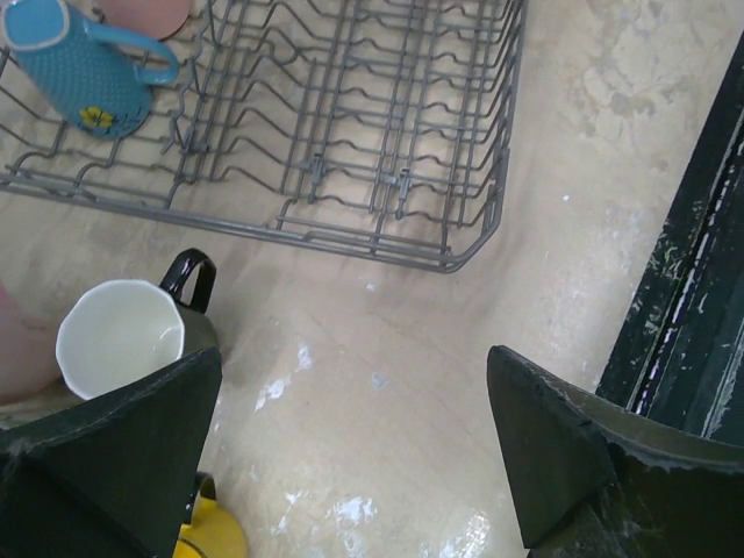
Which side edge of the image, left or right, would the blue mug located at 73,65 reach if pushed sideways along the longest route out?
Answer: Right
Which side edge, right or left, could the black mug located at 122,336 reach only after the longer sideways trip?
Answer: Right
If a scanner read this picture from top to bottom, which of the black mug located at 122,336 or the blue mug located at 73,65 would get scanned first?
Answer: The blue mug
